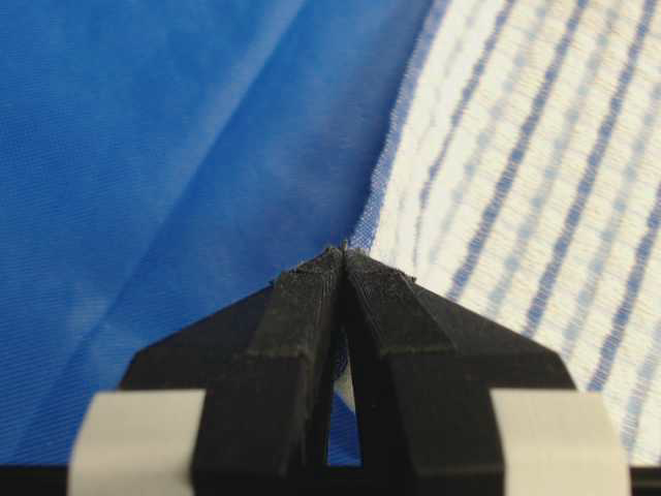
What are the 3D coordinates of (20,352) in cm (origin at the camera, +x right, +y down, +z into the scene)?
(-8.6, 3.2, 18.9)

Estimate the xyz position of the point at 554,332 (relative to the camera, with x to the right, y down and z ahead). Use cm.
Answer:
(7.6, 2.8, 21.1)

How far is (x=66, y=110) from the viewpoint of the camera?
215 millimetres

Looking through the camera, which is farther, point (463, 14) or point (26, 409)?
point (463, 14)

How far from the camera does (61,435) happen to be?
0.183 metres

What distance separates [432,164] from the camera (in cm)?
22.5

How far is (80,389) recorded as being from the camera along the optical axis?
0.187m

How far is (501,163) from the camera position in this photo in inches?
8.97

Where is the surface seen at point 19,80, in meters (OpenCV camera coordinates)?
(-0.099, -0.054, 0.217)

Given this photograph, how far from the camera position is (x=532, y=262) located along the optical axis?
0.217 metres

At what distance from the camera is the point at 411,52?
0.778 ft

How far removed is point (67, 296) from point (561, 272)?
157 millimetres

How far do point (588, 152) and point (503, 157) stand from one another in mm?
32

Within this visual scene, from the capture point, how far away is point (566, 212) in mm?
224

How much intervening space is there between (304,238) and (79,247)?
6.9 centimetres

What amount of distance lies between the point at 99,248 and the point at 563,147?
0.161 m

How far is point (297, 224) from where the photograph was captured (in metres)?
0.210

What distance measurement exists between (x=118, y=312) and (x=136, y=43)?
94 millimetres

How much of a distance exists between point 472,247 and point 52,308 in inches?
5.22
